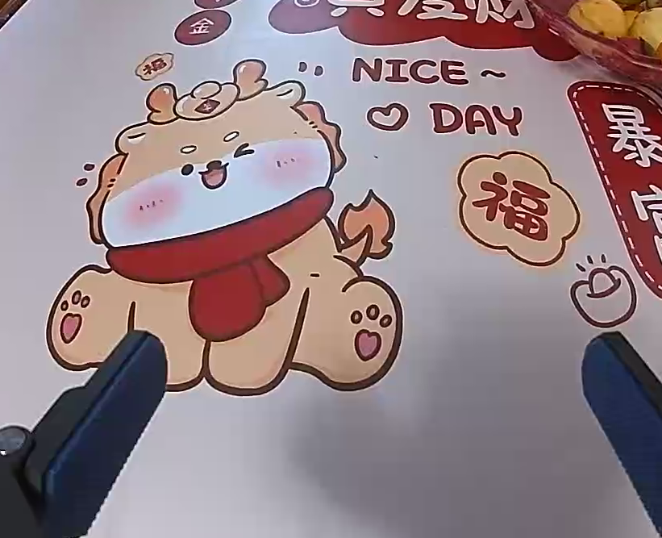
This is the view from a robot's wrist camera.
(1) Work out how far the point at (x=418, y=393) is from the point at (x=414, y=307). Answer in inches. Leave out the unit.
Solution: 1.9
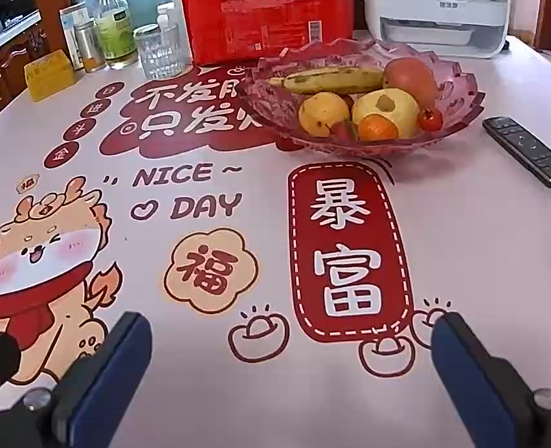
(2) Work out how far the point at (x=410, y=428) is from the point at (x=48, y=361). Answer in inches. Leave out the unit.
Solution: 11.0
